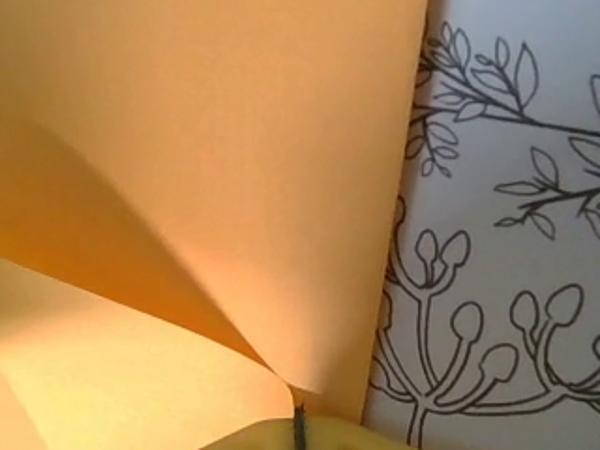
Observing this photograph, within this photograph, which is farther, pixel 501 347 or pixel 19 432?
pixel 19 432

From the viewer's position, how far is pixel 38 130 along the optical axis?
4.49 inches

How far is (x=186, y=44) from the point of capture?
91mm

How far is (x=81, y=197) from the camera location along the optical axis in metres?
0.112

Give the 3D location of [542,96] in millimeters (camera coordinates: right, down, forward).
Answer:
(22, -12, 67)

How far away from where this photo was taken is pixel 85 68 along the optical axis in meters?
0.104

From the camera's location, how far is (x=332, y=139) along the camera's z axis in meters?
0.082

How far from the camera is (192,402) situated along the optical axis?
0.107 metres

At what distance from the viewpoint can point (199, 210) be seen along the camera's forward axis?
9.7 cm

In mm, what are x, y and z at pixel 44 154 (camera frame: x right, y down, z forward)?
(-40, -11, 115)

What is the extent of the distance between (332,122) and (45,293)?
2.52 inches

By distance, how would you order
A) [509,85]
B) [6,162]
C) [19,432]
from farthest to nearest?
[19,432] > [6,162] > [509,85]

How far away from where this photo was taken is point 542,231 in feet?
0.231

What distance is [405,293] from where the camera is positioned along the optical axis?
0.083m

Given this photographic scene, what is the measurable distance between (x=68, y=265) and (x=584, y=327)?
7.9 cm

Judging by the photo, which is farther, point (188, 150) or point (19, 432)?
point (19, 432)

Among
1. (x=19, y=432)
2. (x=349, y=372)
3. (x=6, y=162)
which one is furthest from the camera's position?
(x=19, y=432)

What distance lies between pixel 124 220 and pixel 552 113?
0.064 metres

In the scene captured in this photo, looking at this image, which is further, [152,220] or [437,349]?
[152,220]

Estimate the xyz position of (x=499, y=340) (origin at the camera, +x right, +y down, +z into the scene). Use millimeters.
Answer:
(21, 12, 77)
